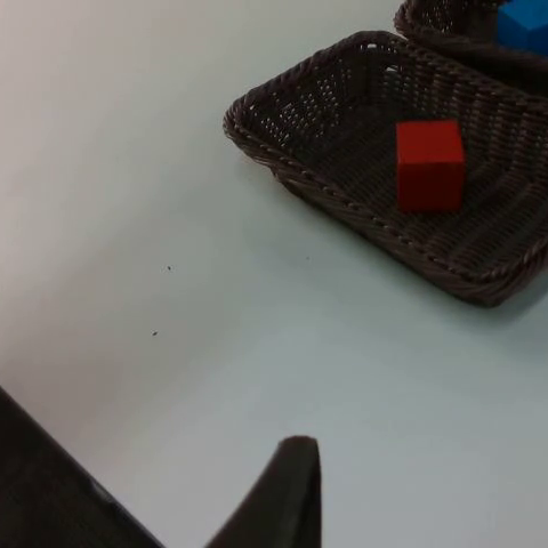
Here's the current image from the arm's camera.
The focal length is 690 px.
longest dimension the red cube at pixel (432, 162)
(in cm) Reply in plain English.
I'd say 6.9 cm.
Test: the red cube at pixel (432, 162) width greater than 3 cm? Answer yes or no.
Yes
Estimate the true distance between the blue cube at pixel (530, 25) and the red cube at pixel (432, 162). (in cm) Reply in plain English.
I get 19.7 cm.
